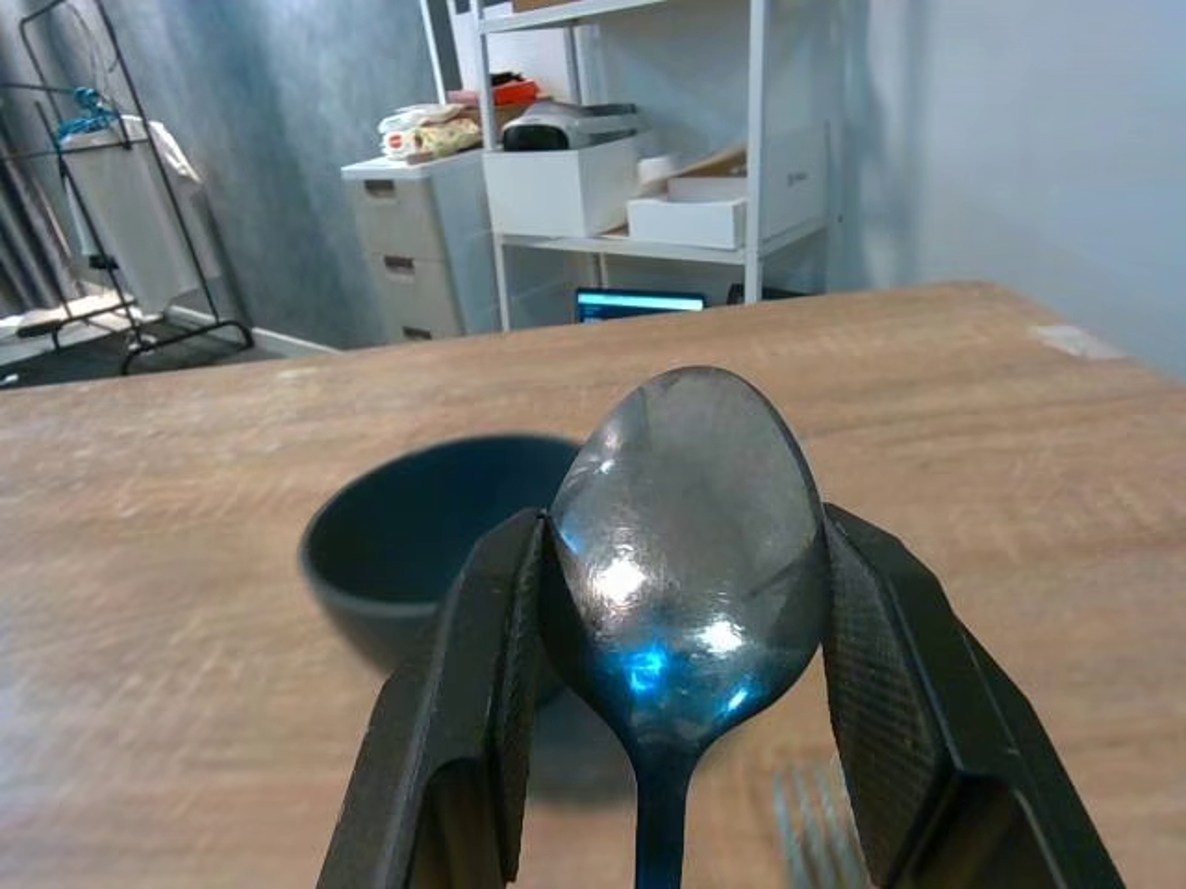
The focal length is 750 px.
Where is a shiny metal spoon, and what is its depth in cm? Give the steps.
Pixel: (686, 547)
Edge pixels: (561, 671), (828, 571)
Size in the image = √((828 - 561)² + (671 - 571)²) = 285 px
Physical size ≈ 3.7 cm
Distance = focal length × physical size / size in the image = 750 × 3.7 / 285 = 9.7 cm
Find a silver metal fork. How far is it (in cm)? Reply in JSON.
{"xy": [812, 810], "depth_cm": 18.5}
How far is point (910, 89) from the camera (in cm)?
103.9
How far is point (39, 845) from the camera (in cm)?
21.0
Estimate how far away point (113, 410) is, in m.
0.537
